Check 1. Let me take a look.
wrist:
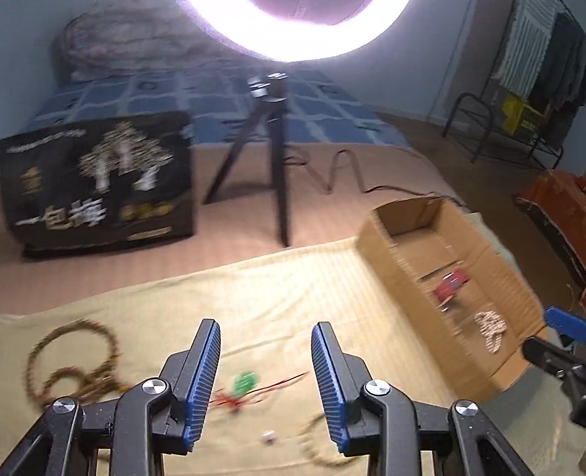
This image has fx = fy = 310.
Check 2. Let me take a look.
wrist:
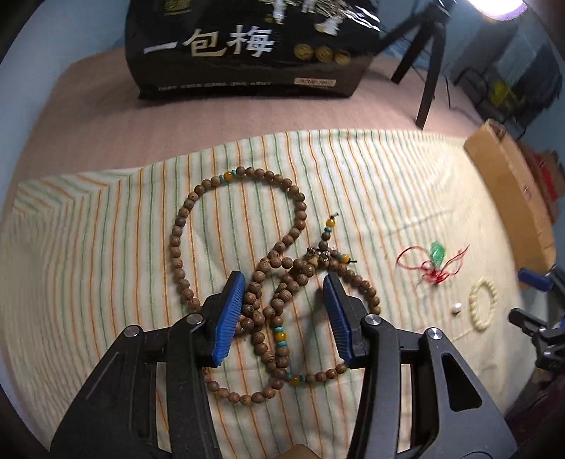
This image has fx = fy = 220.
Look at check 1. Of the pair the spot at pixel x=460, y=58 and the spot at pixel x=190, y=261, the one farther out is the spot at pixel x=460, y=58.
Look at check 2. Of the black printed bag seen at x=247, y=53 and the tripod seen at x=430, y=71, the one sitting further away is the tripod.
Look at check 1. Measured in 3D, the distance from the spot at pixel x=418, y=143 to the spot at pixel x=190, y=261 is 165.0 cm.
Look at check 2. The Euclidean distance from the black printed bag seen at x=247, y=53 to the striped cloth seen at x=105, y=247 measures 18.6 cm.
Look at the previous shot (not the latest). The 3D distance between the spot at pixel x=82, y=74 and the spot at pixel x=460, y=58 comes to 223.8 cm.
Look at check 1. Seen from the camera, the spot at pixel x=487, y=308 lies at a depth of 36.4 cm.
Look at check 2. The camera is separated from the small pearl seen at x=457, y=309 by 13.5 cm.
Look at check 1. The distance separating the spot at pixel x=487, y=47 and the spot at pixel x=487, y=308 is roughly 231.0 cm.
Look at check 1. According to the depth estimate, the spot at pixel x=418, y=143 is 162.4 cm from the camera.
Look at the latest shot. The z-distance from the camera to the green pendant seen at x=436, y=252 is 15.2 cm.
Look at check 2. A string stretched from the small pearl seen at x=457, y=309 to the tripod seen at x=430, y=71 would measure 27.3 cm.
